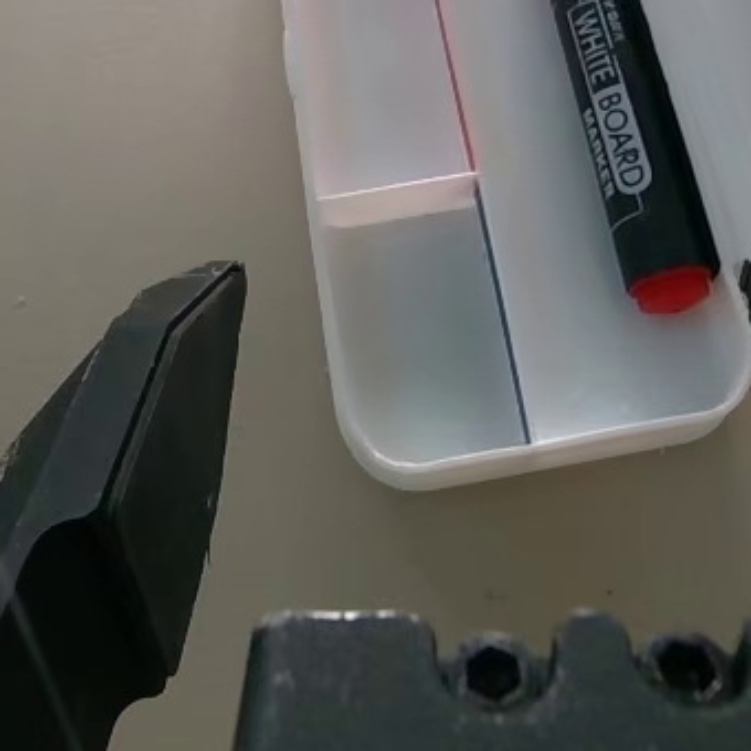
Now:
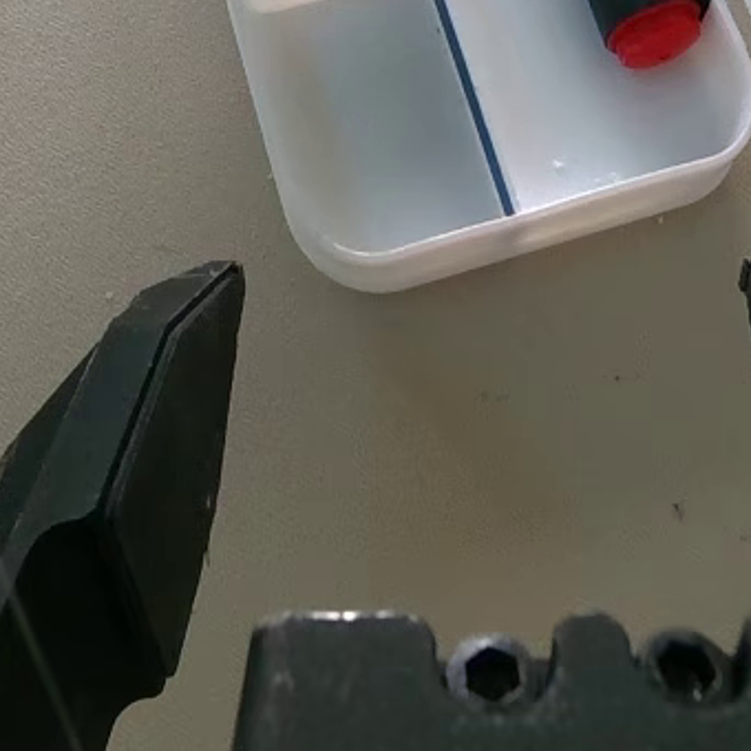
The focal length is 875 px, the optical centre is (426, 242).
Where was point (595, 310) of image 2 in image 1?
[597, 529]
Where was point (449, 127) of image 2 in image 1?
[485, 349]
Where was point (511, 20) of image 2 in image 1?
[548, 263]
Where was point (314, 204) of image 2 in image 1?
[362, 404]
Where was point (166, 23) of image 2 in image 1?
[255, 226]
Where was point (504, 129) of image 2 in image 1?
[532, 360]
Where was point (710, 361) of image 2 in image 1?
[695, 589]
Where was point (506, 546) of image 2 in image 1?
hidden
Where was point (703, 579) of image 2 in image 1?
out of view
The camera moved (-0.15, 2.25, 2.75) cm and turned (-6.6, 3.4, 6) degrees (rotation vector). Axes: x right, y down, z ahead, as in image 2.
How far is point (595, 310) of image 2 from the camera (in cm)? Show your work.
In image 1: (597, 529)
Lens distortion: small
With the camera's turn undone = (597, 529) rotated by (6.6, -3.4, -6) degrees = (562, 403)
Shift in y = 403 - 310 = 93 px
Pixels from centre = 403 - 242 = 161 px
Depth = (focal length * move down - pixels from centre * move ahead) / shift = (875 * 2.25 - 161 * 2.75) / 93 = (1968.75 - 442.75) / 93 = 1526 / 93 = 16.4 cm
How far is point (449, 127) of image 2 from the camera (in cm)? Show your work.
In image 1: (485, 349)
Lens distortion: small
With the camera's turn undone = (485, 349) rotated by (6.6, -3.4, -6) degrees = (438, 244)
Shift in y = 244 - 127 = 117 px
Pixels from centre = 244 - 242 = 2 px
Depth = (focal length * move down - pixels from centre * move ahead) / shift = (875 * 2.25 - 2 * 2.75) / 117 = (1968.75 - 5.5) / 117 = 1963.25 / 117 = 16.8 cm
